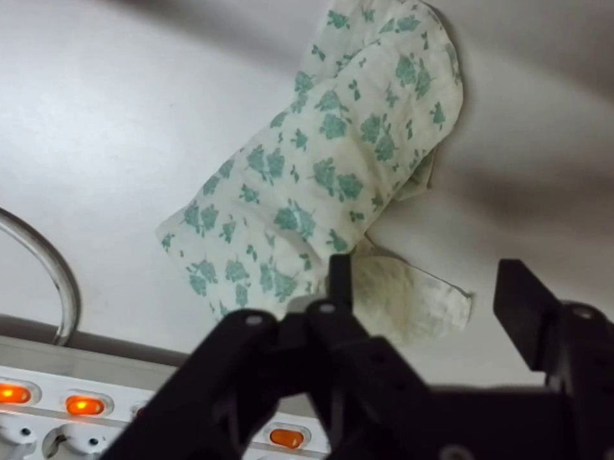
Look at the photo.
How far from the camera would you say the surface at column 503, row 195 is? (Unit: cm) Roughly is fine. roughly 22cm
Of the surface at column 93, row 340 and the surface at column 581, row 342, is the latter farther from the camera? no
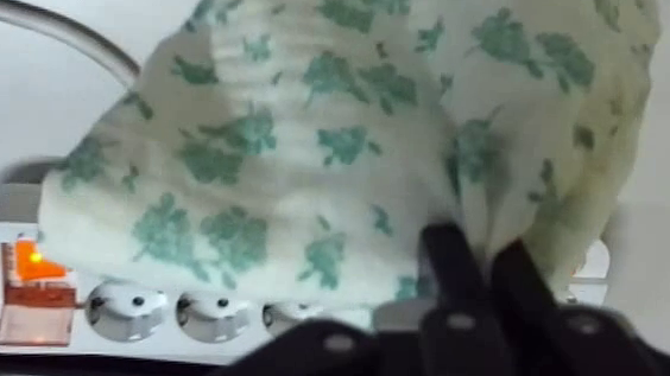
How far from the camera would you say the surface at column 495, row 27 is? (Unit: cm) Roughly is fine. roughly 18cm
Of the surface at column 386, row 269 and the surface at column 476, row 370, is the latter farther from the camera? no
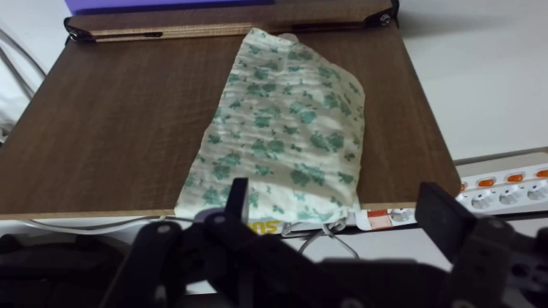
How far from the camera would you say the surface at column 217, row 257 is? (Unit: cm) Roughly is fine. roughly 12cm
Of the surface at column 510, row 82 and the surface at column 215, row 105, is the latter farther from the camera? no
